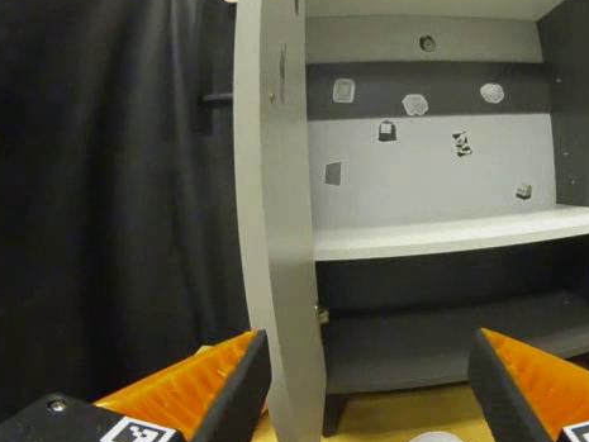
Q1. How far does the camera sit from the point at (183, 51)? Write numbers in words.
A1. nine hundred seventy-three millimetres

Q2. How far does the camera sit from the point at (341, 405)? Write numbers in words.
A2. five hundred thirteen millimetres

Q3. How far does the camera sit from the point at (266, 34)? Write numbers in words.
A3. two hundred eighteen millimetres

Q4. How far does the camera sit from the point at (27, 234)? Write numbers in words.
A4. five hundred fifty-seven millimetres

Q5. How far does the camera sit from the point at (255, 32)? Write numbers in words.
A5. one hundred ninety-eight millimetres

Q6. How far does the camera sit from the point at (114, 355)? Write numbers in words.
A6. seven hundred fifty-two millimetres

